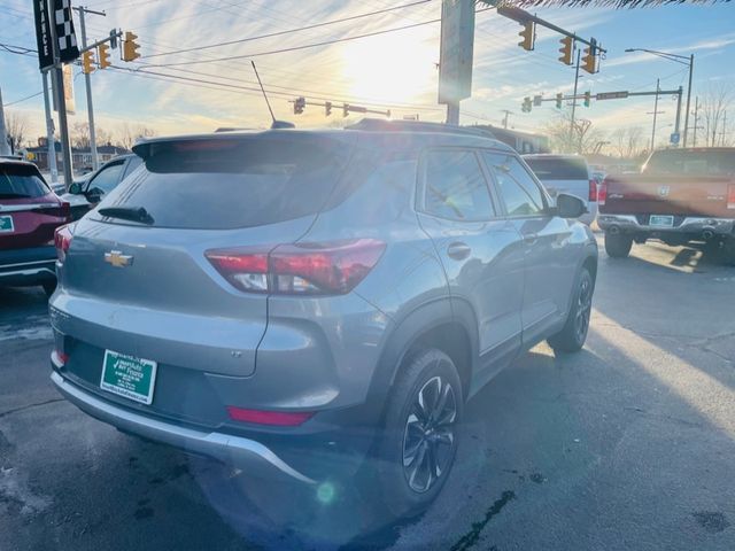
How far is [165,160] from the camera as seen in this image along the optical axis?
2.78m

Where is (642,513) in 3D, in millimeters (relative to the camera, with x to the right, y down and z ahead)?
(1345, 1166, 2750)

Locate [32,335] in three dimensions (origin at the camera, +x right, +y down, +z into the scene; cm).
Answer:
(-327, 59, 549)

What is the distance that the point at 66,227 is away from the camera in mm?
3029

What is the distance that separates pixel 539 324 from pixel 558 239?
2.27 ft

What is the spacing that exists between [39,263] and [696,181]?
9289mm

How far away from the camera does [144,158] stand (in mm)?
2896

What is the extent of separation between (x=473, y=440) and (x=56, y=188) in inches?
718

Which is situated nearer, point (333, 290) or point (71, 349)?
point (333, 290)

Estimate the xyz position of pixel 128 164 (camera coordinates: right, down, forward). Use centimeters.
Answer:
(-302, -140, 709)

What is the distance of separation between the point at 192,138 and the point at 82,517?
74.0 inches

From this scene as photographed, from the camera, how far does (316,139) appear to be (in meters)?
2.43

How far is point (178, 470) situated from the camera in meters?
3.10

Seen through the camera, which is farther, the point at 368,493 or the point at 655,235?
the point at 655,235

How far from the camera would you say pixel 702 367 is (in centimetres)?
478

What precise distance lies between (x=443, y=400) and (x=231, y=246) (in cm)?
135

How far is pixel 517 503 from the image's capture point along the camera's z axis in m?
2.83

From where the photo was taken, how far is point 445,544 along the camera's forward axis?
8.28 ft

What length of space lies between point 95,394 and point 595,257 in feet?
14.0

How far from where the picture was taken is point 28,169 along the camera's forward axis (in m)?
6.13

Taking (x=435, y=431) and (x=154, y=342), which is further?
(x=435, y=431)

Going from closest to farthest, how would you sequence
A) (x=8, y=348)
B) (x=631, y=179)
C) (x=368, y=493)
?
1. (x=368, y=493)
2. (x=8, y=348)
3. (x=631, y=179)

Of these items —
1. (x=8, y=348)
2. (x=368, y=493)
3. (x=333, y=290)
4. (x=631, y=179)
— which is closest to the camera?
(x=333, y=290)
